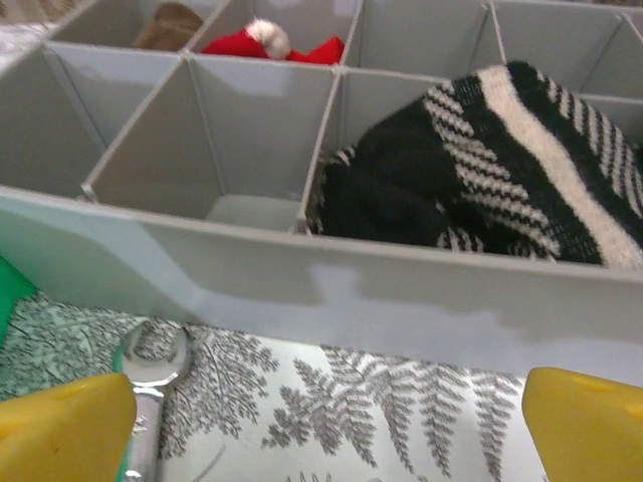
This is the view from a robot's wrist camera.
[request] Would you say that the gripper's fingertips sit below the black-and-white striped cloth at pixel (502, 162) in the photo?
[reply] yes
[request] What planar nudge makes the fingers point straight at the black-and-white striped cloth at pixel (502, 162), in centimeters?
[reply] 4.9 right and 4.6 up
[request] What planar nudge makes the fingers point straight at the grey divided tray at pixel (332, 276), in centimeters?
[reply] 0.1 right and 1.7 up
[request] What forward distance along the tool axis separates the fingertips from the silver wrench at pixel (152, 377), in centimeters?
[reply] 4.5
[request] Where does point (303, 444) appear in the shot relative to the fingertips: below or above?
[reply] below
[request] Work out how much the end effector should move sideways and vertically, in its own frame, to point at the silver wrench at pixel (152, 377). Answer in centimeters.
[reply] 6.7 left and 4.0 down
